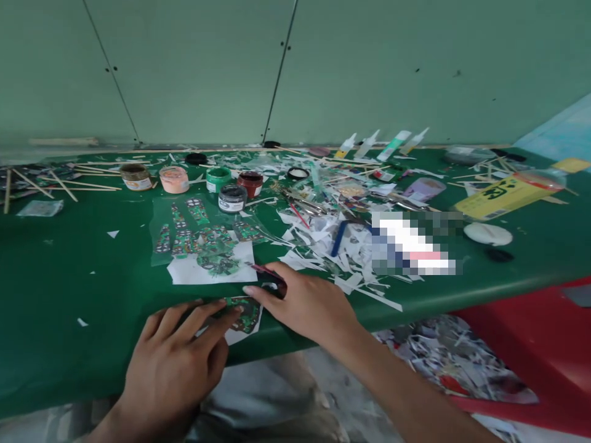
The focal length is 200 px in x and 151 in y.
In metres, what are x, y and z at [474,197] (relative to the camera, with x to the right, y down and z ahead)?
(0.354, -0.064, 0.545)

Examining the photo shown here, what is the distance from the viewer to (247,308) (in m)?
0.25

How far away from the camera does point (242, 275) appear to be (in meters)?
0.28

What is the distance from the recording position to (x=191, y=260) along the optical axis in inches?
10.70

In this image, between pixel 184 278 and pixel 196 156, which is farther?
pixel 196 156

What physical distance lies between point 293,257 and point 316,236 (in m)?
0.08

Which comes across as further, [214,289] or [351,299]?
[351,299]

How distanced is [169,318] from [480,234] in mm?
577

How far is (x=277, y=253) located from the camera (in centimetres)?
33.5

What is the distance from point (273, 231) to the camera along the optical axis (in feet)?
1.20

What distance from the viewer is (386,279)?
36.0cm

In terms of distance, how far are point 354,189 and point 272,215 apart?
244mm

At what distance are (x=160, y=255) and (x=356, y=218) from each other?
0.38 metres

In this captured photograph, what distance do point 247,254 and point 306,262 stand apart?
3.78 inches

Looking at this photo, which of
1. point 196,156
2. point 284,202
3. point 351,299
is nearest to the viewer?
point 351,299

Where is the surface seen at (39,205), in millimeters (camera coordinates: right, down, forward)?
(-455, -41, 248)

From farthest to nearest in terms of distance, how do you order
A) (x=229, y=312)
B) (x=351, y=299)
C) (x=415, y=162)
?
1. (x=415, y=162)
2. (x=351, y=299)
3. (x=229, y=312)

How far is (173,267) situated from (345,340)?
229 millimetres

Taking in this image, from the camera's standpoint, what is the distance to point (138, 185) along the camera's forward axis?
0.33 metres

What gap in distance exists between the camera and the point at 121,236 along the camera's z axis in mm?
263

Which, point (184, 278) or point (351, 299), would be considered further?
point (351, 299)

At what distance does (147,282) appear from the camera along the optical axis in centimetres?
22.6

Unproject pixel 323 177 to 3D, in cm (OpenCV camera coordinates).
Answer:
(6.5, -15.3, 57.3)
